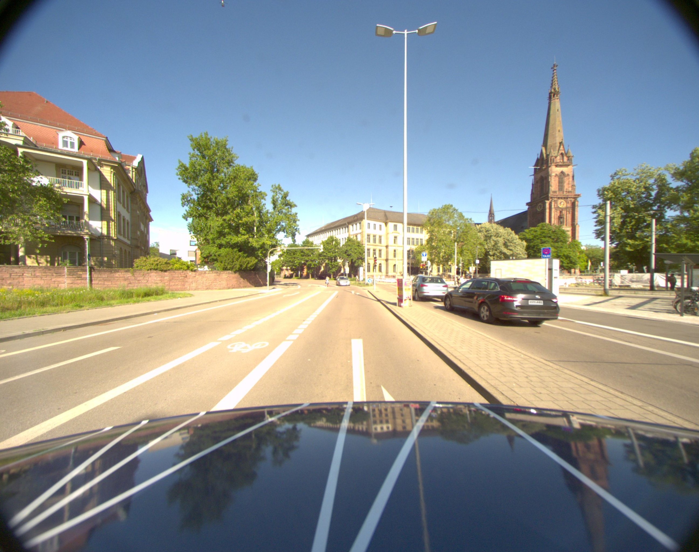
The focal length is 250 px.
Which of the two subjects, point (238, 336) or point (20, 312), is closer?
point (238, 336)

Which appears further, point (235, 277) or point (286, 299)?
point (235, 277)

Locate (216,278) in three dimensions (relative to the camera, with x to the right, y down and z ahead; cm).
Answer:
(-1565, 2, 2864)

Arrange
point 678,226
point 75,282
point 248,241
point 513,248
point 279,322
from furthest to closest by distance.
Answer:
point 513,248, point 678,226, point 248,241, point 75,282, point 279,322

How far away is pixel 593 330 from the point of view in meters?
7.76

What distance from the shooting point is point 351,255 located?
67066 millimetres

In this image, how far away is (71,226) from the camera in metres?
26.3

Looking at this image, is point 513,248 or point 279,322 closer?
point 279,322

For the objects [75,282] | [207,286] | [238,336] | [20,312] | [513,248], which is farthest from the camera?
[513,248]

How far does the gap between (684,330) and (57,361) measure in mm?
16902

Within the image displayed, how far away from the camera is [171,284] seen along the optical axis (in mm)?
24580

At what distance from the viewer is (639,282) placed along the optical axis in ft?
100

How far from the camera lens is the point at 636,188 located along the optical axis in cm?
3954

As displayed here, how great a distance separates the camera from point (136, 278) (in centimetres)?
2233

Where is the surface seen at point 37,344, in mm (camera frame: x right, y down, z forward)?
(-8644, 1821, 6782)

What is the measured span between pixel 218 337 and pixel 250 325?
69.5 inches

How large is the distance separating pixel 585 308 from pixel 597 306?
188 centimetres

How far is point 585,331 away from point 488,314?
315 cm

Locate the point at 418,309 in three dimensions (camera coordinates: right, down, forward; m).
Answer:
(3.04, 1.37, 11.02)

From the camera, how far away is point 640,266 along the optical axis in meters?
41.9

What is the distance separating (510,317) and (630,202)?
54.8 meters

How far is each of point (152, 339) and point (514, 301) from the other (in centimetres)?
1036

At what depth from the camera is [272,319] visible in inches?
394
